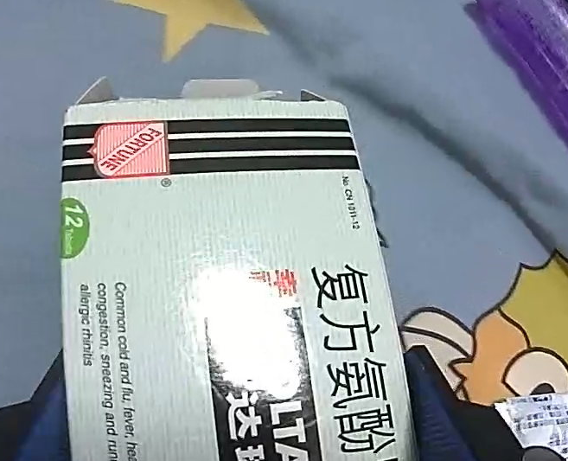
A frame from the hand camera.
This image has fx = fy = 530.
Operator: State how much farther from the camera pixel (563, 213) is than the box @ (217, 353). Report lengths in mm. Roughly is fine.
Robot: Approx. 63 mm
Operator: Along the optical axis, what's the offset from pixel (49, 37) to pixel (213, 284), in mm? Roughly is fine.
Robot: Approx. -47 mm
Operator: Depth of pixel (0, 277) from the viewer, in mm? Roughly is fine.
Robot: Approx. 126 mm
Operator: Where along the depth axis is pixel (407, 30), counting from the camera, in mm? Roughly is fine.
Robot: Approx. 185 mm
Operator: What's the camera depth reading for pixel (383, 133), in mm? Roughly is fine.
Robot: Approx. 168 mm
